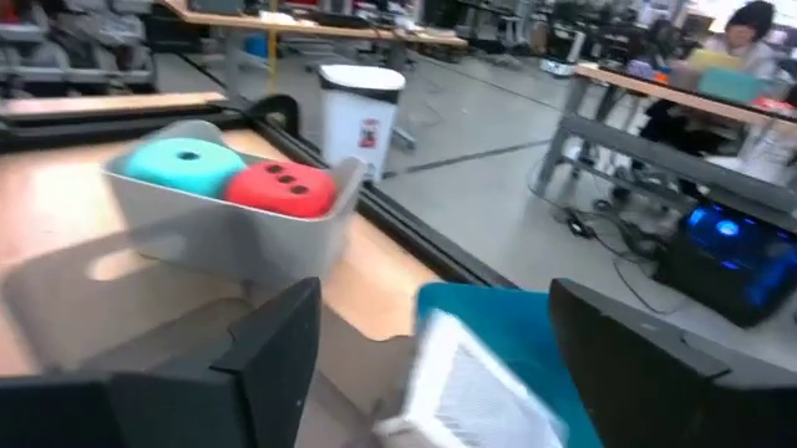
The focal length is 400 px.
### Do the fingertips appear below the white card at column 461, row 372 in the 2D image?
No.

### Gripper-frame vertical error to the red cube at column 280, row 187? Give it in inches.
It's 1.2 inches down.

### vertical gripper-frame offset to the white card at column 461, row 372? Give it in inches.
Around 4.2 inches down, I think.

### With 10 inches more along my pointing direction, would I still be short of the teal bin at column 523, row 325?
No

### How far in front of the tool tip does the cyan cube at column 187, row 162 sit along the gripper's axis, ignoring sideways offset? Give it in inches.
Still 9.3 inches.

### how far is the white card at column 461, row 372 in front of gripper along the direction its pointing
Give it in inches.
I'd say 3.6 inches.

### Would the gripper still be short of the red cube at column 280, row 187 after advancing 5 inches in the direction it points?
Yes

